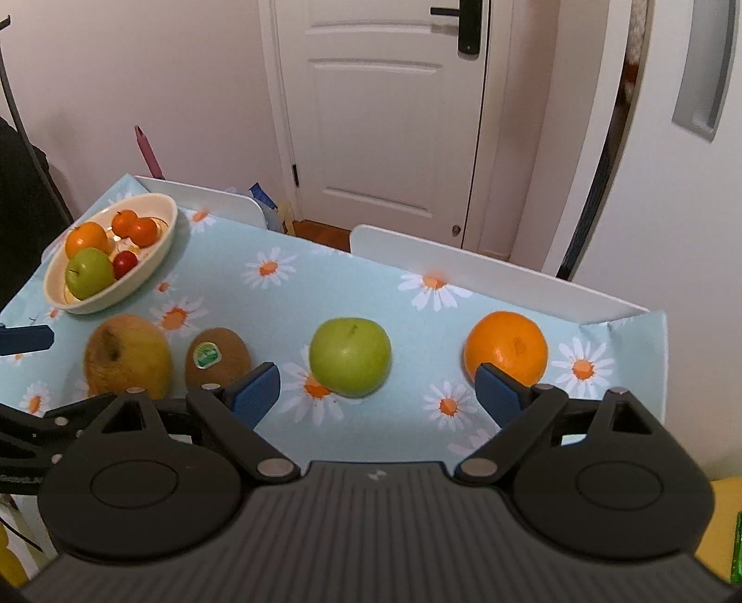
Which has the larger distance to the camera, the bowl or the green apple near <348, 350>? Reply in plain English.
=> The more distant is the bowl.
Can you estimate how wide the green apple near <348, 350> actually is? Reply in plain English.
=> My estimate is 2.0 inches.
